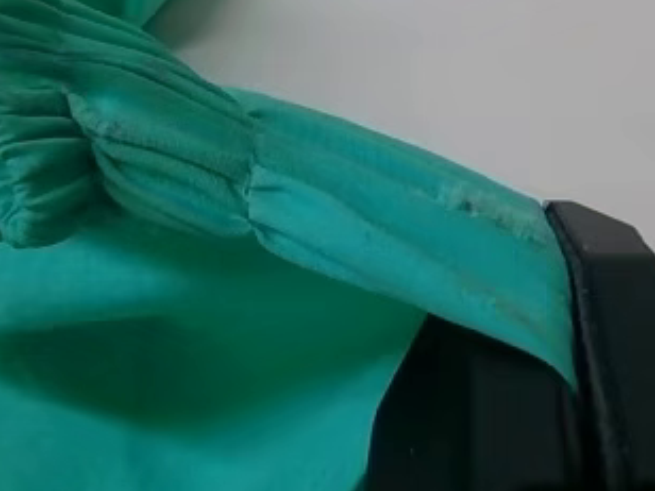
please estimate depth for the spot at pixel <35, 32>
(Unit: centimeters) about 9.3 centimeters
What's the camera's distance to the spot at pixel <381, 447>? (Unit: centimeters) about 6.3 centimeters
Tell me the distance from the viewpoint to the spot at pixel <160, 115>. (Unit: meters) about 0.085 meters
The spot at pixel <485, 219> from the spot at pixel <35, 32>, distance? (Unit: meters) about 0.053 meters
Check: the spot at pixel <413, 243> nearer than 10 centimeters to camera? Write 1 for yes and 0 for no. 1
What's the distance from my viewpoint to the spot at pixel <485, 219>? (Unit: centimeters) about 7.5 centimeters
